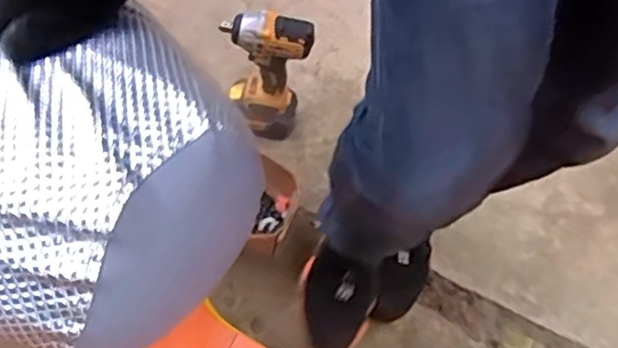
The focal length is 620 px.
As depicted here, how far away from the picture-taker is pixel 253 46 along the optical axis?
3.215 feet

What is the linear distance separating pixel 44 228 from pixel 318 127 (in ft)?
3.058

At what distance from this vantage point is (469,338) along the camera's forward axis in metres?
1.071

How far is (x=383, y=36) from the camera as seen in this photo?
0.474m

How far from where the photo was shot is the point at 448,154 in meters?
0.469

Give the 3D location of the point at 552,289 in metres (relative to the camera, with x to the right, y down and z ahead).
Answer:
(0.390, 0.192, 1.126)

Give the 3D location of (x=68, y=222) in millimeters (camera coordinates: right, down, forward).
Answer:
(-127, 25, 309)

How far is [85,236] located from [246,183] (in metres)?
0.122

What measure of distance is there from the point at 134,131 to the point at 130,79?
0.042 metres

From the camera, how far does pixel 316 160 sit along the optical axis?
3.887 ft

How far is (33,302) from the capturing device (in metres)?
0.320

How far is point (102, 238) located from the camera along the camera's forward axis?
12.35 inches

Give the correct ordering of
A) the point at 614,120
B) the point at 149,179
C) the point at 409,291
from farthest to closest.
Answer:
1. the point at 409,291
2. the point at 614,120
3. the point at 149,179

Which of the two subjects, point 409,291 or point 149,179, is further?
point 409,291

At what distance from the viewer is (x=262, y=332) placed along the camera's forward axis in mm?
975

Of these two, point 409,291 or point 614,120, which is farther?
point 409,291

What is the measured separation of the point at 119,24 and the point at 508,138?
0.953 ft

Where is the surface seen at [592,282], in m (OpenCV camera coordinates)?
(0.457, 0.182, 1.146)

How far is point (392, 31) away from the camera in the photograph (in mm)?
465

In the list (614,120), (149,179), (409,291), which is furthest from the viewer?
(409,291)

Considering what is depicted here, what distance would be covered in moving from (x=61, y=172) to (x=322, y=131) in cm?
91.9

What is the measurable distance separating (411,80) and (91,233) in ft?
0.828
